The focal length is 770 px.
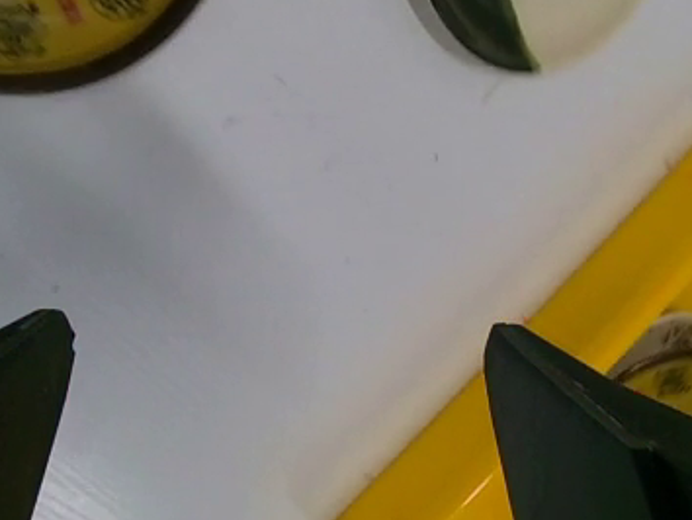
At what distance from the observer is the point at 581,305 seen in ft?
1.37

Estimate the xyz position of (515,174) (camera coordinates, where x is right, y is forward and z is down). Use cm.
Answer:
(8.6, 39.4, -4.3)

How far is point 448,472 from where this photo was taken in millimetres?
392

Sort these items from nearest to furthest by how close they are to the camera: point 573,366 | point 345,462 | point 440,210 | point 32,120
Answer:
point 573,366, point 32,120, point 440,210, point 345,462

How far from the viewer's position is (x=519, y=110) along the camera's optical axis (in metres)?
0.38

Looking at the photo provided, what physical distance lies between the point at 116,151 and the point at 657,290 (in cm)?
26.7

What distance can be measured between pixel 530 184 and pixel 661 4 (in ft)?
0.38

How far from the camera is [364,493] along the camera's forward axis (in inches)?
16.50

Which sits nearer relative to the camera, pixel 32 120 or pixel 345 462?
pixel 32 120

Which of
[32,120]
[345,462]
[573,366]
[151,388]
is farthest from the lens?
[345,462]

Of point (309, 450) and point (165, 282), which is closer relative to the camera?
point (165, 282)

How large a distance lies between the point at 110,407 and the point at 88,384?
16 mm

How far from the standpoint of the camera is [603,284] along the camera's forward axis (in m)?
0.42

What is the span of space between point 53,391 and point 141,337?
0.19 m

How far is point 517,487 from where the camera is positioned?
0.13m

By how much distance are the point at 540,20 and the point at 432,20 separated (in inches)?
2.25

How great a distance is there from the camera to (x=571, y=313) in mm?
416

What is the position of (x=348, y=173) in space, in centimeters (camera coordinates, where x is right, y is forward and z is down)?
(0.1, 34.6, -3.9)

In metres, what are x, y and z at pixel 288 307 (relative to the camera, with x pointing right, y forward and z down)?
(-0.027, 0.356, 0.022)

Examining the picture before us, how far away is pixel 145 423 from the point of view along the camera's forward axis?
34.1cm

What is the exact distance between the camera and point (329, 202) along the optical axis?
34.6 cm
